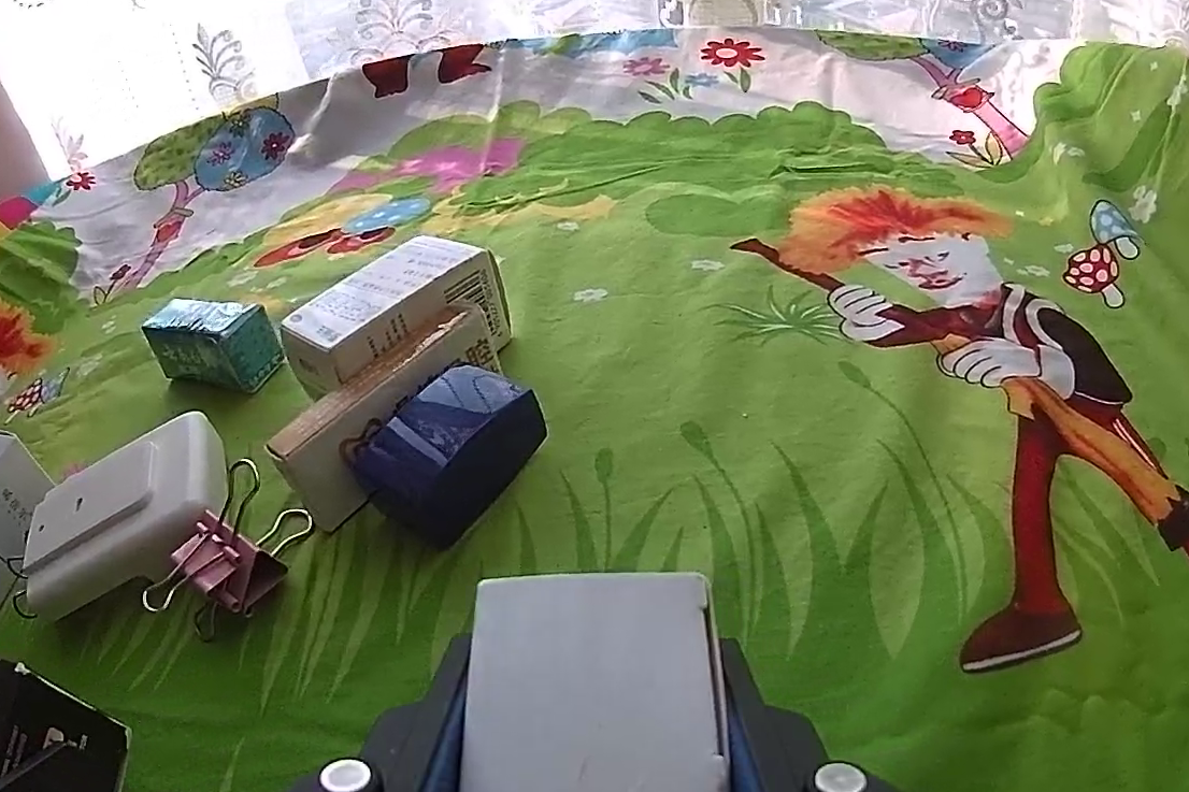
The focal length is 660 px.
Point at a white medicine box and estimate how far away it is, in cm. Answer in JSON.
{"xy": [595, 677], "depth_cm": 9.9}
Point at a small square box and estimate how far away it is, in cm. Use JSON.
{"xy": [218, 343], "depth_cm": 22.9}
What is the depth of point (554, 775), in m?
0.09
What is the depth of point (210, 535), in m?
0.17
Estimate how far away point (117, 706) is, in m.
0.16
